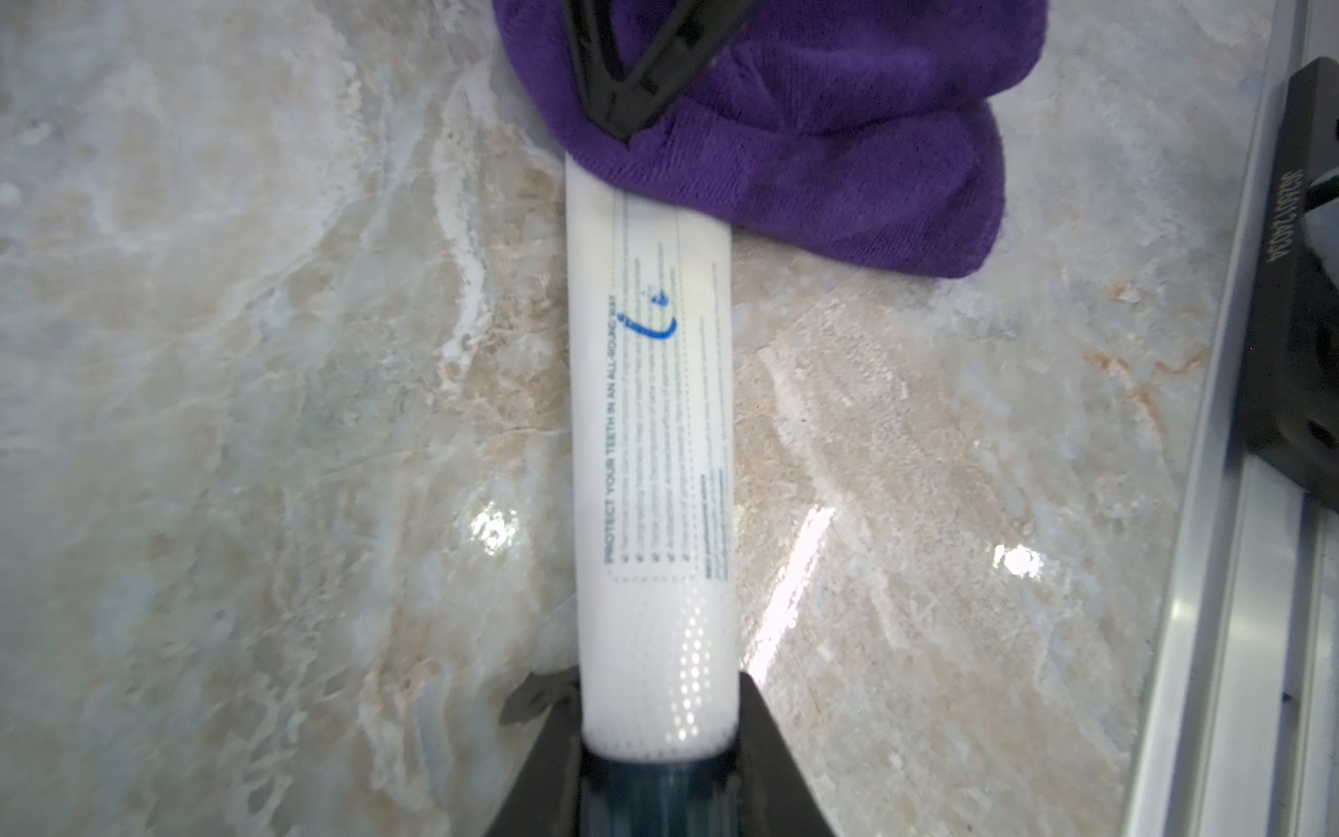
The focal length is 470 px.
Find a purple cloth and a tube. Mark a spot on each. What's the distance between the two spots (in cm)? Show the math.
Purple cloth: at (830, 141), depth ≈ 12.7 cm
Tube: at (648, 254), depth ≈ 10.8 cm
Difference in the image plane ≈ 6.0 cm
Depth difference = 12.7 − 10.8 = 1.9 cm
Total distance = √(difference in the image plane² + depth difference²) = √(6.0² + 1.9²) = 6.3 cm
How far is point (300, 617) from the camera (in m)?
0.093
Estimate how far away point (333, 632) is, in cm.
9.4
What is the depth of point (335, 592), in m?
0.095
